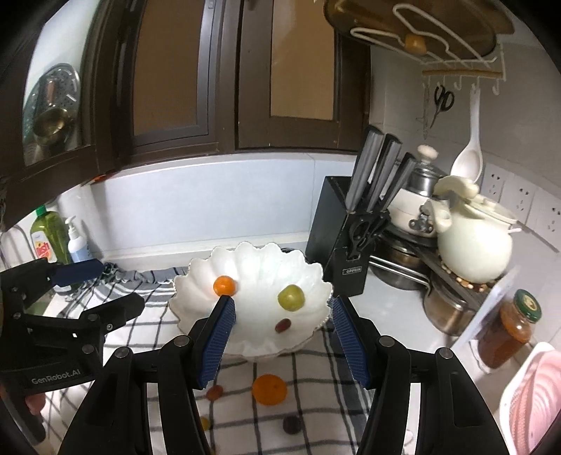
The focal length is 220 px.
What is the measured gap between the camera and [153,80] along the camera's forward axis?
1.272ft

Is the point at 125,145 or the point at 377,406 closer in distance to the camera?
the point at 377,406

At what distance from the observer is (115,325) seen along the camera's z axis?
0.099 metres

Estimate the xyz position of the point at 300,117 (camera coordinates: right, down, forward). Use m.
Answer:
(0.042, -0.312, 0.480)

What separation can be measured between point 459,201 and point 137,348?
23.47 inches

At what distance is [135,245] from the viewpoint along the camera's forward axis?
0.458m

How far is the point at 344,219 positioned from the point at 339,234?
3.2 cm

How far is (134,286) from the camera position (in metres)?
0.421

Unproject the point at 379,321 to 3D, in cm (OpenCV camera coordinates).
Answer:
(18.5, 15.6, 37.0)

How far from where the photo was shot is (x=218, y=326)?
0.089 meters

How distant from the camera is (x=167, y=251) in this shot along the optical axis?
1.575ft

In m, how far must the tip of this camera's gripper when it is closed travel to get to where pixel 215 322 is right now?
0.051

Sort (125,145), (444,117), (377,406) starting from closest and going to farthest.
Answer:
(377,406), (444,117), (125,145)

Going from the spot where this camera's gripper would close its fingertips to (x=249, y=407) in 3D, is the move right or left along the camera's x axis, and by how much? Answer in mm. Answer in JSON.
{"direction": "left", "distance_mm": 48}

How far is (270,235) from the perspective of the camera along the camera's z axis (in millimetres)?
538

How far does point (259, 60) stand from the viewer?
371 millimetres

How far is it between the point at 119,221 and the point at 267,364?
463 millimetres

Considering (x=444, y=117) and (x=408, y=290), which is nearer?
(x=444, y=117)

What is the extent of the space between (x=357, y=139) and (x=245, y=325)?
538 mm

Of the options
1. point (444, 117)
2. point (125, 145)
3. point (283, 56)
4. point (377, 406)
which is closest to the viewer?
point (377, 406)

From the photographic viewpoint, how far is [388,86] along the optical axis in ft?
1.303

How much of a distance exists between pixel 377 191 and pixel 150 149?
568mm

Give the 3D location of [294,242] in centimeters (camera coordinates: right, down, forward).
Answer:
(2.6, 0.4, 54.4)

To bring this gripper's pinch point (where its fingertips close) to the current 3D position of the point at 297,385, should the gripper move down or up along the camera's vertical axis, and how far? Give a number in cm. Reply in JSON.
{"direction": "down", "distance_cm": 17.5}

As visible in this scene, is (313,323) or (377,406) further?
(313,323)

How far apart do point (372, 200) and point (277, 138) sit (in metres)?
0.297

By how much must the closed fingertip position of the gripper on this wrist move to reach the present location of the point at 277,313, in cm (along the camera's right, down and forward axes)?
(-1.3, 9.7, 25.3)
